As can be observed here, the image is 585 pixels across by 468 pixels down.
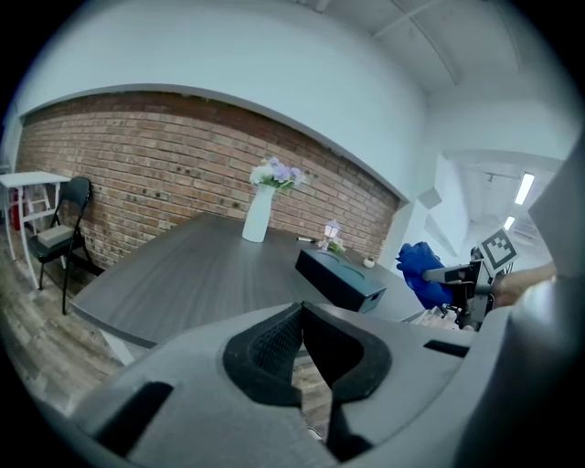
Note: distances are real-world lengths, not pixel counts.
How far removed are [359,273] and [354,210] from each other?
87.0 centimetres

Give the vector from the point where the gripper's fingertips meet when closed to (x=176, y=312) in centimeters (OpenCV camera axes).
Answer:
(-18.5, 6.1, 4.0)

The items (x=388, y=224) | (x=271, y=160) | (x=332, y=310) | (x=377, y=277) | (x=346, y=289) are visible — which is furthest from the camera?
(x=388, y=224)

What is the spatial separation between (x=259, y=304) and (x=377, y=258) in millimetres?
1541

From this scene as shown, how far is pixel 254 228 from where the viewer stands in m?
0.550

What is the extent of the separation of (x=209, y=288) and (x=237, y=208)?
68.6 cm

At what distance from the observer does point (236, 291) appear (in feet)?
0.824

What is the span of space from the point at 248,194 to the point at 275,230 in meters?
0.292

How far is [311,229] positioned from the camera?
3.408ft

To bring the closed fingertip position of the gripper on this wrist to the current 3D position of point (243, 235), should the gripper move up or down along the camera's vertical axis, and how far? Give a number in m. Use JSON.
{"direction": "up", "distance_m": 0.052}

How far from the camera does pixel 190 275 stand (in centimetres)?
23.6

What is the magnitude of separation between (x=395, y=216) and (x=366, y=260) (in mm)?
973

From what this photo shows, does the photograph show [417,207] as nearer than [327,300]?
No

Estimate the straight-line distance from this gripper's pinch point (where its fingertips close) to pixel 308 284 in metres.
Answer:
0.275

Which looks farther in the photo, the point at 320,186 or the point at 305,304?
the point at 320,186

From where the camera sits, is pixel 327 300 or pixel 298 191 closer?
pixel 327 300

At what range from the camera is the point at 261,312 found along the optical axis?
89 mm

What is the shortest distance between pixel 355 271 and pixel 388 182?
1062 millimetres

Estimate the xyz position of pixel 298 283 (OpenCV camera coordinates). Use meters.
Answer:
(0.005, 0.132, 0.361)

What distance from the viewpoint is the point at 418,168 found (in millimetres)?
1130

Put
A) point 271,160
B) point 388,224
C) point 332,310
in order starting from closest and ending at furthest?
point 332,310
point 271,160
point 388,224

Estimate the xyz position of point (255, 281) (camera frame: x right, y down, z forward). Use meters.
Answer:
(-0.097, 0.108, 0.308)

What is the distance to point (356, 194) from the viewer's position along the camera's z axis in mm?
1093

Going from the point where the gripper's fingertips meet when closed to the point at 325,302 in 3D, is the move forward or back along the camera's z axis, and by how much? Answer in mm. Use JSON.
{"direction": "forward", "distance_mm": 202}

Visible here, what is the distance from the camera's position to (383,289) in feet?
1.053

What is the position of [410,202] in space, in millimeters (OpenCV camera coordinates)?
(1206, -346, 1198)

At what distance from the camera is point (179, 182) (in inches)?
25.90
